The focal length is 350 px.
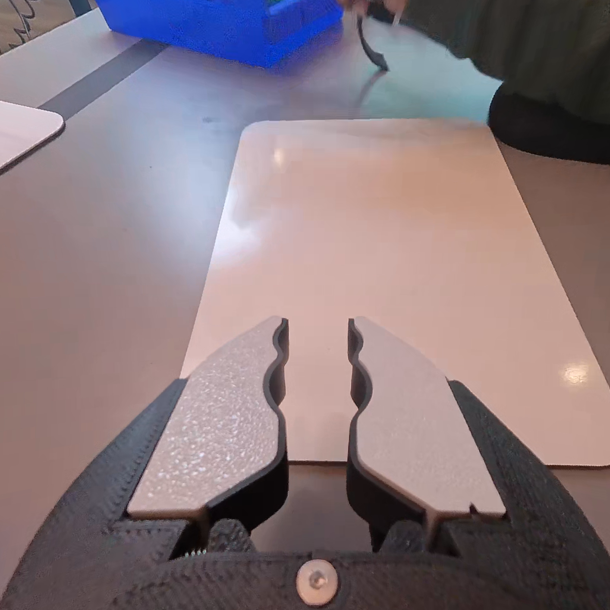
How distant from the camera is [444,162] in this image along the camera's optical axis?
30.9 cm

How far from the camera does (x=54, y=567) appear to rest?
0.052m

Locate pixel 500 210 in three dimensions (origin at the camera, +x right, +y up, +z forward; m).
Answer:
(0.149, 0.069, 0.267)

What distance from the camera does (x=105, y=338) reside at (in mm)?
213

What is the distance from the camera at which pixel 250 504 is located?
0.215 ft

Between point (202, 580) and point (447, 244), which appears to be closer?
point (202, 580)

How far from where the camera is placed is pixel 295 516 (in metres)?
0.146

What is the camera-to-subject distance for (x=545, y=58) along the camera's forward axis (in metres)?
0.292

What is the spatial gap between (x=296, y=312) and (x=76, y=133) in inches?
12.19

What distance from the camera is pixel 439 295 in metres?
0.219

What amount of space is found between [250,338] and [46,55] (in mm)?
581

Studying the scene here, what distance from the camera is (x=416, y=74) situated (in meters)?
0.419

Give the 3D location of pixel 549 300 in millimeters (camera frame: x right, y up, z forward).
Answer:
(154, 2, 213)

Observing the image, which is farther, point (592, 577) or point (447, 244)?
point (447, 244)

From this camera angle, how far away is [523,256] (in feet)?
0.777

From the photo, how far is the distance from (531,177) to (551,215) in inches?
1.92

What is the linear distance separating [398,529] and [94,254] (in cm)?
27.2

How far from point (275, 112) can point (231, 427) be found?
14.67 inches

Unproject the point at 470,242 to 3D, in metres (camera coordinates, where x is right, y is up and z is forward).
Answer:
(0.117, 0.042, 0.247)

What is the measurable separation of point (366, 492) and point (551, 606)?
0.033 metres
